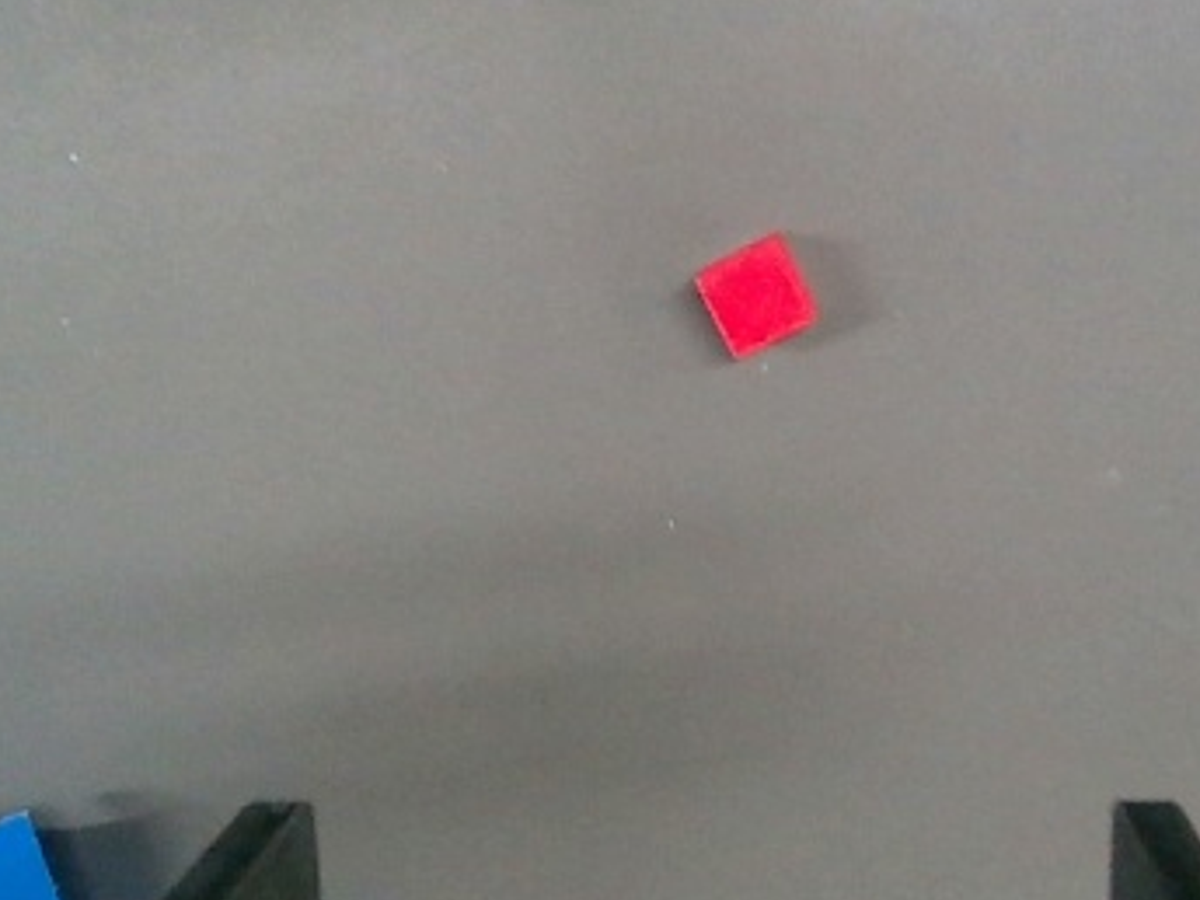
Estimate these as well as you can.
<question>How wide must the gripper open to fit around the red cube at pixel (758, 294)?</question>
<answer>44 millimetres</answer>
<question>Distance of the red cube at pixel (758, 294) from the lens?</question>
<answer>552 millimetres</answer>
